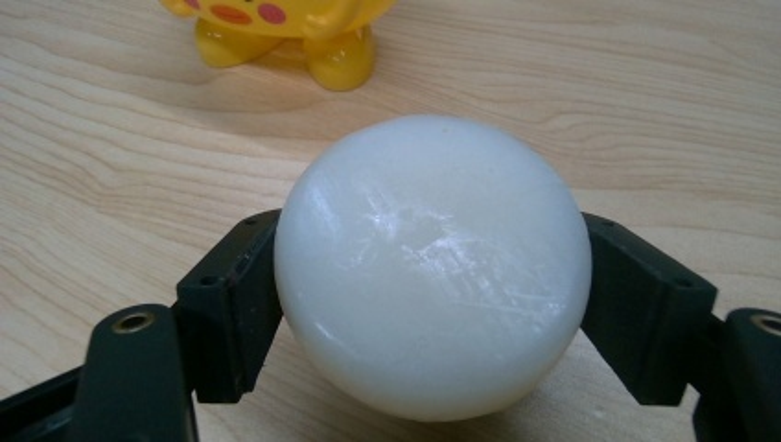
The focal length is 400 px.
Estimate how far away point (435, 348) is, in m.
0.066
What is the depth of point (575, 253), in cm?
7.5
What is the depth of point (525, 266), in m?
0.071
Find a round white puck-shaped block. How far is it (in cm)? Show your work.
Pixel: (431, 249)
Endpoints: (275, 268), (590, 268)
Size in the image = 590 - 275 = 315 px
Real size ≈ 6.0 cm
Depth = focal length * real size / size in the image = 400 * 6.0 / 315 = 7.6 cm
